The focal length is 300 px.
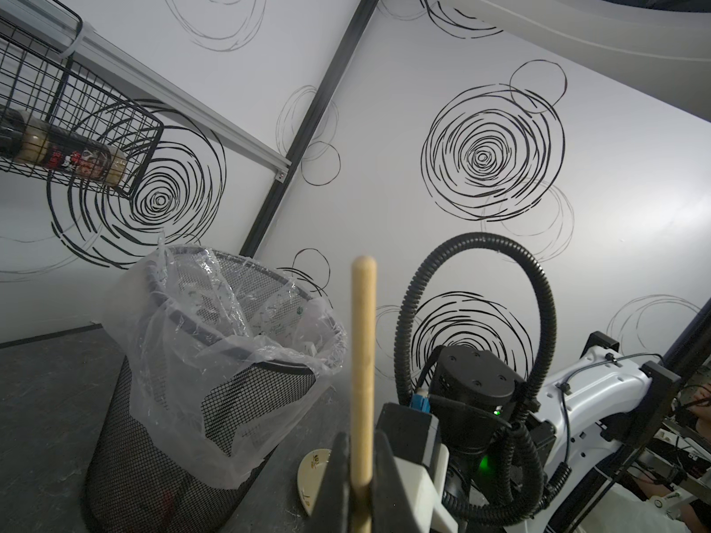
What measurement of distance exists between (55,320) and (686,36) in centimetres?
277.4

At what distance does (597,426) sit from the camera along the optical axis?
1.281ft

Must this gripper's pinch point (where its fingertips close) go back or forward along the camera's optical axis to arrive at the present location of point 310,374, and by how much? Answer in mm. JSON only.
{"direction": "forward", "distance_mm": 185}

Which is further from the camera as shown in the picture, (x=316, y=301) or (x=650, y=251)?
(x=650, y=251)

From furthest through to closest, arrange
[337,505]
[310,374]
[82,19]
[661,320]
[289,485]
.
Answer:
1. [661,320]
2. [289,485]
3. [82,19]
4. [310,374]
5. [337,505]

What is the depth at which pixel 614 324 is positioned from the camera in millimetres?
668

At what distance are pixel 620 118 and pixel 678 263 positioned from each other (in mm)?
322

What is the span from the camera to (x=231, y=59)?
1.806ft

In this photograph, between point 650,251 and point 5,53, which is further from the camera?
point 650,251

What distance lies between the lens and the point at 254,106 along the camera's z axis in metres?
0.652

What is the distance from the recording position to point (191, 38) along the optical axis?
1.552ft

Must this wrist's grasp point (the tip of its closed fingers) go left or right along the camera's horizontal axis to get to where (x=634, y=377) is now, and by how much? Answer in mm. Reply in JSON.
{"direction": "right", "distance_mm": 329}

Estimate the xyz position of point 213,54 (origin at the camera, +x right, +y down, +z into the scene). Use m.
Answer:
(-0.243, -0.339, 0.516)

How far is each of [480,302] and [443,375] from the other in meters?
0.570

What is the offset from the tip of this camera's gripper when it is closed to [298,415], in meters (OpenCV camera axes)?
(-0.059, 0.091, 0.207)

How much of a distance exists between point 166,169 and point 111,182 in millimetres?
291

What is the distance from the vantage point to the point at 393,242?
793 millimetres

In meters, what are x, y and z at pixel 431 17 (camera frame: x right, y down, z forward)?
(0.192, -0.591, 0.759)

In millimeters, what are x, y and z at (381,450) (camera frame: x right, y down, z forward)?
(7, 46, 79)

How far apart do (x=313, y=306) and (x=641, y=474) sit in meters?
0.807

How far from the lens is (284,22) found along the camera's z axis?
0.610 m

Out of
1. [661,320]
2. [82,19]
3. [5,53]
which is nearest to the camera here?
[5,53]

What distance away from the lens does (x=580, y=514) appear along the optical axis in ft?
2.151

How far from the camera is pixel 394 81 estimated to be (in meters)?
0.785

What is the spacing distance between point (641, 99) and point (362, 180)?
25.17 inches

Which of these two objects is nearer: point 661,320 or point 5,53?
point 5,53

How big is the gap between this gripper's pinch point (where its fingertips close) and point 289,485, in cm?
49.2
